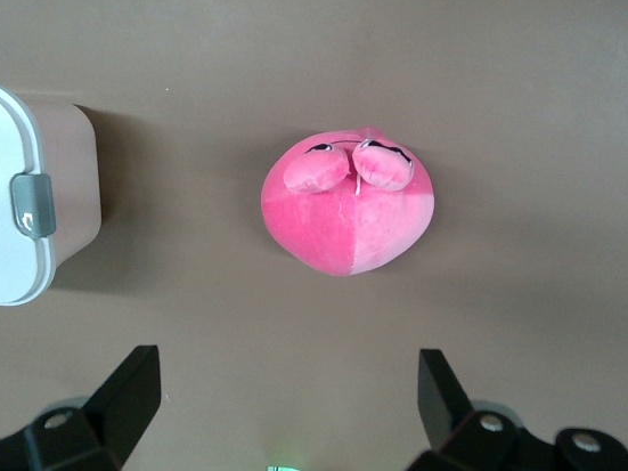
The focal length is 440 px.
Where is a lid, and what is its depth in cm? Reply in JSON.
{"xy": [5, 203], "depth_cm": 43.3}
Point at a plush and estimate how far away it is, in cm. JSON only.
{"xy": [347, 196], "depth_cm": 41.5}
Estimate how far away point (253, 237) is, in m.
0.582
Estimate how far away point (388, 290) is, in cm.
57.8
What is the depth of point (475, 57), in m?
0.500
